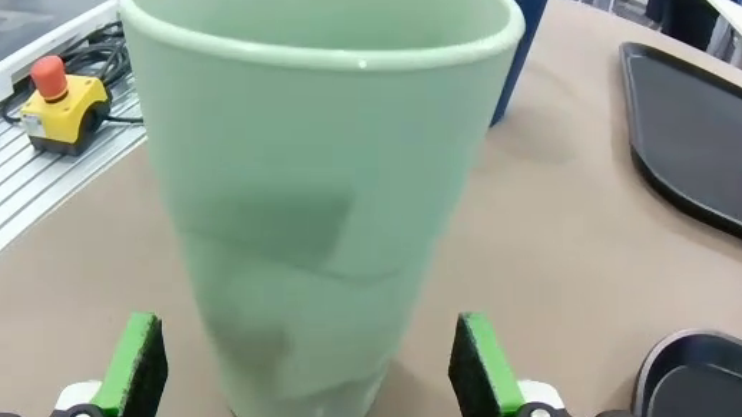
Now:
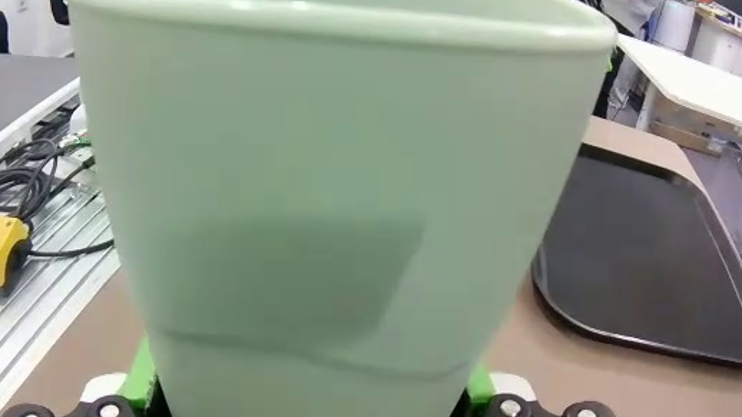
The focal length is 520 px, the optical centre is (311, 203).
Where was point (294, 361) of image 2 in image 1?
moved
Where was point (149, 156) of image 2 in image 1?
moved
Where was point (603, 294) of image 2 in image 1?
[701, 180]
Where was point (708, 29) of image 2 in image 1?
out of view
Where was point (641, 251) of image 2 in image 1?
[734, 154]
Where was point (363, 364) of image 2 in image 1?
moved
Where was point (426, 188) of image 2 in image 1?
moved
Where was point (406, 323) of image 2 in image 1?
moved
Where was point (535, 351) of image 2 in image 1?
[636, 214]
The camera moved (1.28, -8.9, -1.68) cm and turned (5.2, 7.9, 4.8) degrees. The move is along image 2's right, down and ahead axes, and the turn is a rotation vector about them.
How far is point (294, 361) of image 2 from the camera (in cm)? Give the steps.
In image 1: it moved, so can't triangulate
Depth ≈ 7.3 cm
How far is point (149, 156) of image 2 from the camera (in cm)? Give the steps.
In image 1: it moved, so can't triangulate
Depth ≈ 6.0 cm
